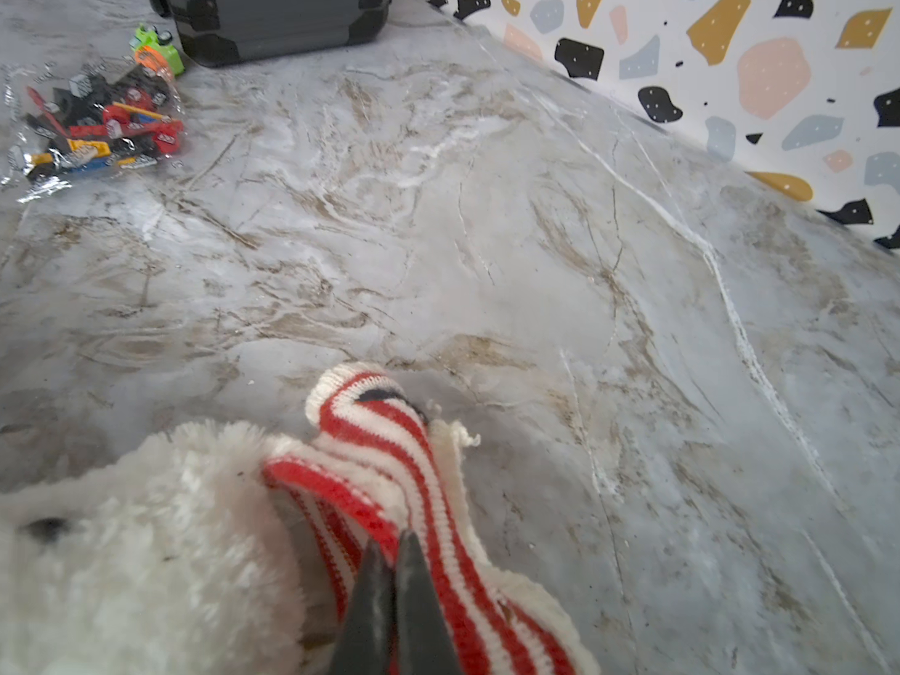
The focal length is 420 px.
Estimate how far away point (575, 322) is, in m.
0.297
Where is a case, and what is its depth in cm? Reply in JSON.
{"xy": [252, 5], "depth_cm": 37.9}
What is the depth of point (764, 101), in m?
0.390
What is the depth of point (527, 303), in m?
0.302
